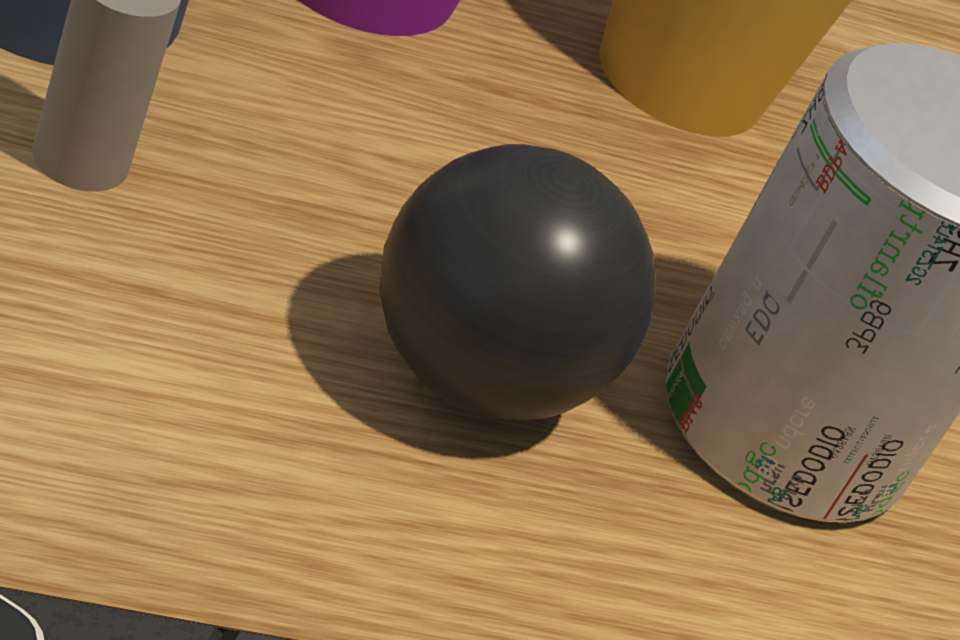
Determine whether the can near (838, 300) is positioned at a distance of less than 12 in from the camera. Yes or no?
no
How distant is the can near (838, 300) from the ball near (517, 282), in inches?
3.1
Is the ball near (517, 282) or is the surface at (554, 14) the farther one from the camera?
surface at (554, 14)
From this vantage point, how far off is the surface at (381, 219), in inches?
23.7
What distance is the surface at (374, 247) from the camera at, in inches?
23.3
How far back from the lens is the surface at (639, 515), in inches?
21.6
